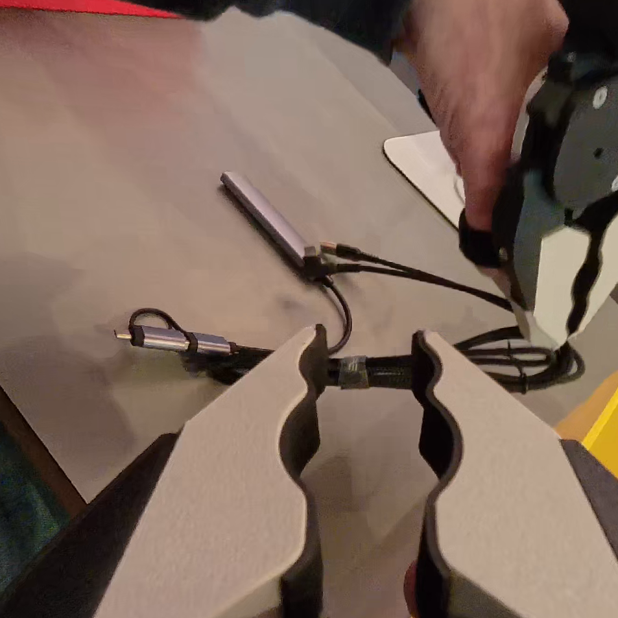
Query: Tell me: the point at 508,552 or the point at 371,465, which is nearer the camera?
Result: point at 508,552
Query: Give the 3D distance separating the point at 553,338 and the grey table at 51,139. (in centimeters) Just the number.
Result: 32.8
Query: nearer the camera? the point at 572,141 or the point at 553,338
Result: point at 572,141
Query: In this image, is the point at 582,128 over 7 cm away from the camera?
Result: Yes
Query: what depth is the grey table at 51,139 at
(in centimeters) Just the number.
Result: 37.1
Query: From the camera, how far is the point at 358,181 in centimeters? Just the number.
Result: 50.1
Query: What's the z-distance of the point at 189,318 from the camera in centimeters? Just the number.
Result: 31.7
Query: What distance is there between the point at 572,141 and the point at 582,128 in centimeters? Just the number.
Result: 0.5
